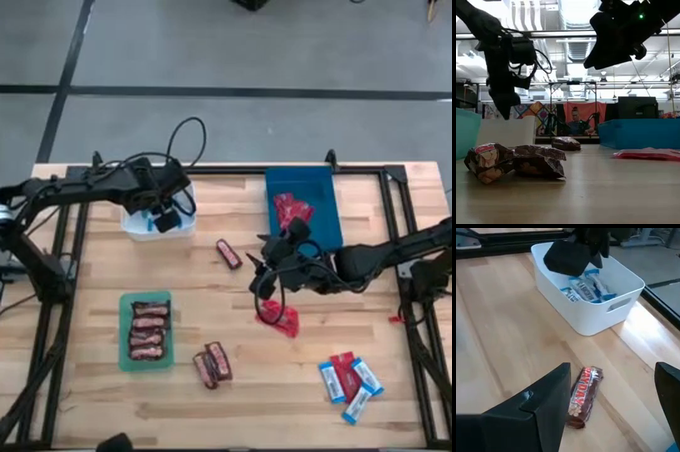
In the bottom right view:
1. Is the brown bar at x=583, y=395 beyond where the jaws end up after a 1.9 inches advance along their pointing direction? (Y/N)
Y
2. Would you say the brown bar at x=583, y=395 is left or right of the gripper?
left
